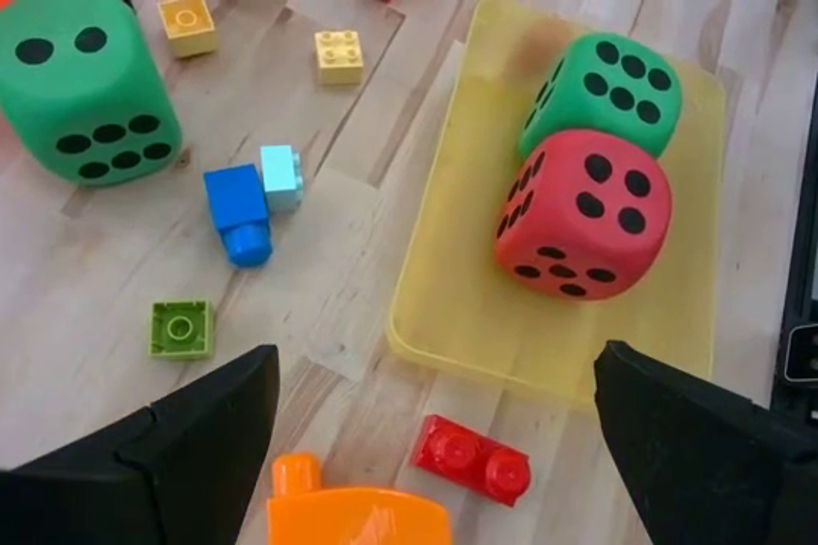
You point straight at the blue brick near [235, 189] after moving 105mm left and 3mm up.
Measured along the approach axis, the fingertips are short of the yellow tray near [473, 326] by 204mm.
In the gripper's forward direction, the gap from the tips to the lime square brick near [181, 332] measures 159mm.
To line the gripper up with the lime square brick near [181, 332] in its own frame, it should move 131mm left and 72mm down.
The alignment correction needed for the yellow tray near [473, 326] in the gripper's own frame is 46mm right and 89mm down.
